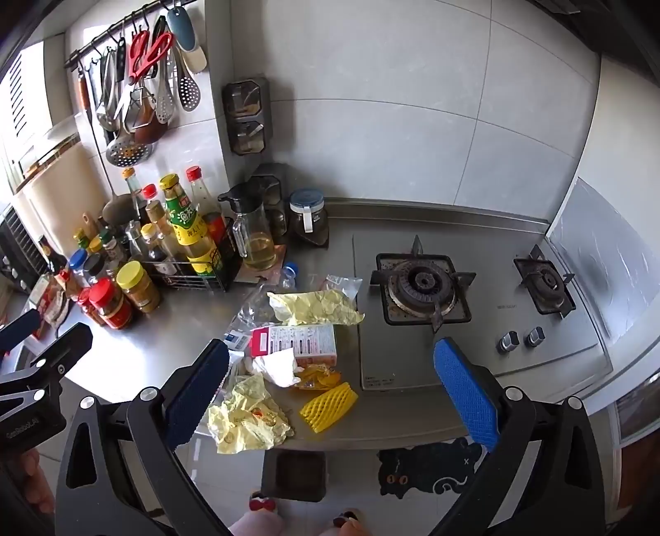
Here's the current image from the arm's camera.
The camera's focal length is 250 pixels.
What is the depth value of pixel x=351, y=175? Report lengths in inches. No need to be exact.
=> 25 in
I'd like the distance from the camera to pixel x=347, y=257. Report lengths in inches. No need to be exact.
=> 24 in
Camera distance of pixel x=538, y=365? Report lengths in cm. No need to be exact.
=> 39 cm
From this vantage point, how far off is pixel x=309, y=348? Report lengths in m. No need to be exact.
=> 0.39 m
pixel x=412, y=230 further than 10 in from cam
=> yes
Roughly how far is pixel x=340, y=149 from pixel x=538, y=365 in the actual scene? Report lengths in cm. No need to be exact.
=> 70 cm
